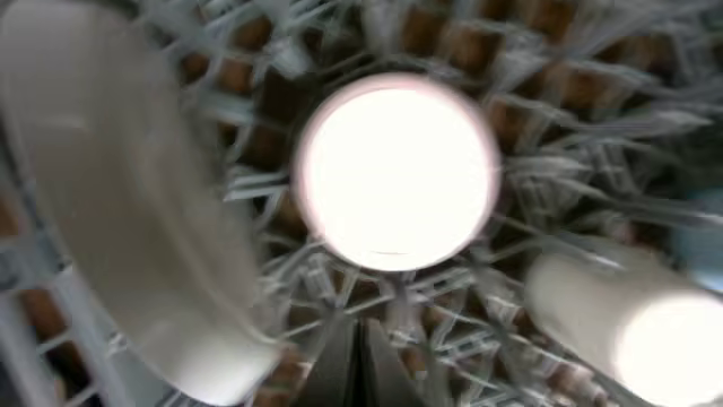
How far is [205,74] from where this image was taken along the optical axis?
0.902 feet

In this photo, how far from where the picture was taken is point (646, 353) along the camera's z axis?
17.4cm

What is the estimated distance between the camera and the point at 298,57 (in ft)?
0.878

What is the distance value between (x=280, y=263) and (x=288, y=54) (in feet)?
0.520

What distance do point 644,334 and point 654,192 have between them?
0.400ft

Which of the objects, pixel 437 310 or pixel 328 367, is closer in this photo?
pixel 328 367

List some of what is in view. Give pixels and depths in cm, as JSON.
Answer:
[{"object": "white bowl", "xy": [395, 170], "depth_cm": 19.3}]

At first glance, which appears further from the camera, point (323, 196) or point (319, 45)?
point (319, 45)

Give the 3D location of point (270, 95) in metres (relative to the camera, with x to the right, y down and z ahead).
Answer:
(-0.065, -0.080, 0.274)

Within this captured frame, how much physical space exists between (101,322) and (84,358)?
0.025 metres

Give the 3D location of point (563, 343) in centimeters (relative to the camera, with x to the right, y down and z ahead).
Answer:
(12.6, 8.6, 22.4)

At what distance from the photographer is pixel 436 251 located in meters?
0.199

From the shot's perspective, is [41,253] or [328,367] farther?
[41,253]

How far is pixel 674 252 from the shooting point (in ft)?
0.808

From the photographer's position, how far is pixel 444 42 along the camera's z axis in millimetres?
254

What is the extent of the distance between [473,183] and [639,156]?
145mm

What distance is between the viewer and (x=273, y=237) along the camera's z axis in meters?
0.289

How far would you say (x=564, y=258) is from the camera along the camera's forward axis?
0.745 ft
